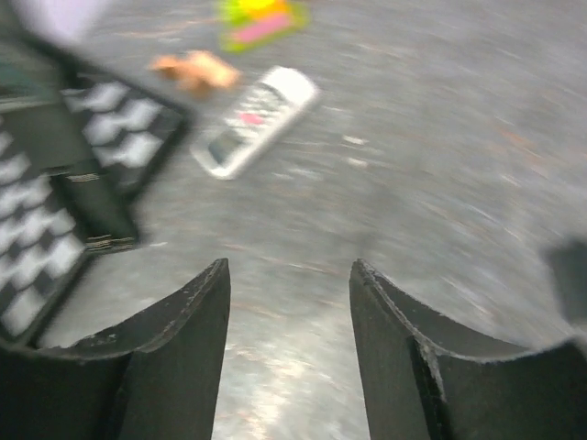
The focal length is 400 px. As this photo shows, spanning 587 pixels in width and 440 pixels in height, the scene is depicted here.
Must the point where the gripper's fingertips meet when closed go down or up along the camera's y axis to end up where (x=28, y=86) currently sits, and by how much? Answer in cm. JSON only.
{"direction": "up", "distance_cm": 6.7}

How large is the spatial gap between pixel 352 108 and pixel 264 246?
162 millimetres

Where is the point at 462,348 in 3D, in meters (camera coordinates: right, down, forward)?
(0.029, 0.022, 0.068)

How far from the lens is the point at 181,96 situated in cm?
48.6

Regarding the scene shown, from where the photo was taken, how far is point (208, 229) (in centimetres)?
40.5

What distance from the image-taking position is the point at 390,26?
41.6 cm

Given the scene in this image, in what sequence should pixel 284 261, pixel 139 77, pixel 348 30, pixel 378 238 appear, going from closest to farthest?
pixel 378 238, pixel 284 261, pixel 348 30, pixel 139 77

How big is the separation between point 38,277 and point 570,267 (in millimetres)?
507

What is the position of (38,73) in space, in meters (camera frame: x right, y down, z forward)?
(-0.094, -0.054, 0.146)

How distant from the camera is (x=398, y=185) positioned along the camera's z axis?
351 mm

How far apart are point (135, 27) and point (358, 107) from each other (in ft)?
1.260

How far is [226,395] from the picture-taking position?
33.8 cm

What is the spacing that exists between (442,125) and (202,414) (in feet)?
1.081

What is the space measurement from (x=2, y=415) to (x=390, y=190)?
13.30 inches

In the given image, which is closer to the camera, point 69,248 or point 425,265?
point 425,265

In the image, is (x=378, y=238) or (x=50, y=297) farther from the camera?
(x=50, y=297)

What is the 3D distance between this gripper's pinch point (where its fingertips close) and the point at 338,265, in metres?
0.200

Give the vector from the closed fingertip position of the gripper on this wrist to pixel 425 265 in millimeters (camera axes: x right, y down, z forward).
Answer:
(108, 19, 170)

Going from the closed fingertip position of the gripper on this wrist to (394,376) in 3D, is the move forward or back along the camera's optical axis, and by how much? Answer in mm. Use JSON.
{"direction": "back", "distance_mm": 68}

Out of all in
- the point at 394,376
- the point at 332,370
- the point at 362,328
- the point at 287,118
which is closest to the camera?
the point at 394,376

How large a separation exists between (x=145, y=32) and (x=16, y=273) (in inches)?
14.28

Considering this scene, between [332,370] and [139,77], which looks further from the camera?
[139,77]

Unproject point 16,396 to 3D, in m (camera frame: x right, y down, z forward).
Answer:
(-0.027, 0.017, 0.039)

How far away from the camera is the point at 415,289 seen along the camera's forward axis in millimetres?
315

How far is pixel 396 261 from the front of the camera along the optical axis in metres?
0.328

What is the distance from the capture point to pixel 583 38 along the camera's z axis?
339 millimetres

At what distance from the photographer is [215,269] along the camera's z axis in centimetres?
12.7
